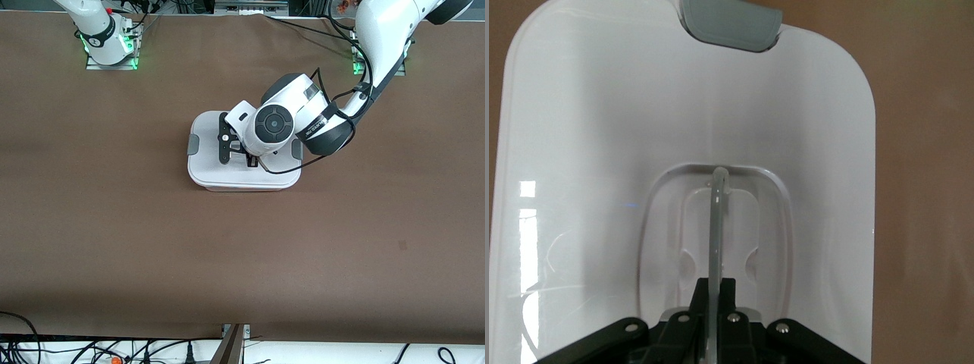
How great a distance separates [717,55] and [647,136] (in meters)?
0.074

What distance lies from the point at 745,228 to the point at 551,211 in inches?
4.67

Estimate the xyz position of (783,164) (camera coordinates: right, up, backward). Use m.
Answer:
(0.035, 0.014, -0.209)

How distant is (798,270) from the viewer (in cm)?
20.8

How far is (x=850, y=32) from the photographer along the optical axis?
386mm

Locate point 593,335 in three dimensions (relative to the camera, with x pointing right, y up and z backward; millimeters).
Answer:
(-51, -54, -105)

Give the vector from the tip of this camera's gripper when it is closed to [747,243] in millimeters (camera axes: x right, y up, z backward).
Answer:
(20, 22, -38)

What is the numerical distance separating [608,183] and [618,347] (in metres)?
0.107

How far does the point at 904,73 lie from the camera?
41.9 cm

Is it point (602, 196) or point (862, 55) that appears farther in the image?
point (862, 55)

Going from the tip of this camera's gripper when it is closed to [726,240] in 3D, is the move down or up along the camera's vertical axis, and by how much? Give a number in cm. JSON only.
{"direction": "up", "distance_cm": 2.5}

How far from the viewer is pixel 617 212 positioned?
7.13 inches

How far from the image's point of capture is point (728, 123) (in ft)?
0.664

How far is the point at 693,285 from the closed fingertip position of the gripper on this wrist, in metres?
0.026

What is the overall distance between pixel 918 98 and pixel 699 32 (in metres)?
0.377

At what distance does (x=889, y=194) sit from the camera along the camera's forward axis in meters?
0.412

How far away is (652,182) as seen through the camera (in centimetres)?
18.9

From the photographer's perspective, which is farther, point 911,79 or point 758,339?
point 911,79

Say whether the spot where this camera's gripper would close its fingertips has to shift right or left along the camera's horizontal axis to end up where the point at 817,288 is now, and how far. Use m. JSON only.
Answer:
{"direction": "right", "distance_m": 0.069}

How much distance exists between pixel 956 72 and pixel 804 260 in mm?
450

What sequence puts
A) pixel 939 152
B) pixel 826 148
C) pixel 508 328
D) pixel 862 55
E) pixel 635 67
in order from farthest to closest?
pixel 939 152 > pixel 862 55 > pixel 826 148 > pixel 635 67 > pixel 508 328

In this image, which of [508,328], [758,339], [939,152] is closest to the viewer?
[758,339]

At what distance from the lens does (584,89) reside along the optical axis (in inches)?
7.01

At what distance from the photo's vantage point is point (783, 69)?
0.682ft

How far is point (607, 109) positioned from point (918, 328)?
1.647 ft

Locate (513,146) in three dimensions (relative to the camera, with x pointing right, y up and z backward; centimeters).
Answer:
(-12.0, 2.1, -15.8)
